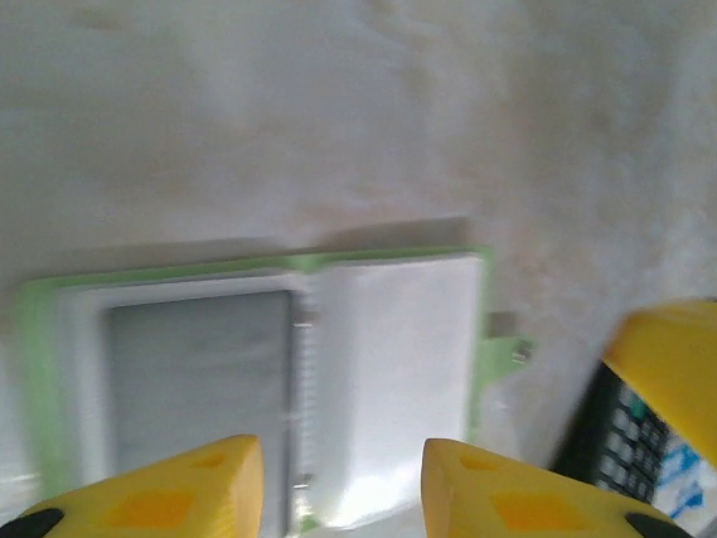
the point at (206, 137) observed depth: 13.5 cm
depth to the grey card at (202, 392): 14.7 cm
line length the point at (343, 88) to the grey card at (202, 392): 10.4 cm
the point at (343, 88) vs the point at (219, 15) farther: the point at (343, 88)
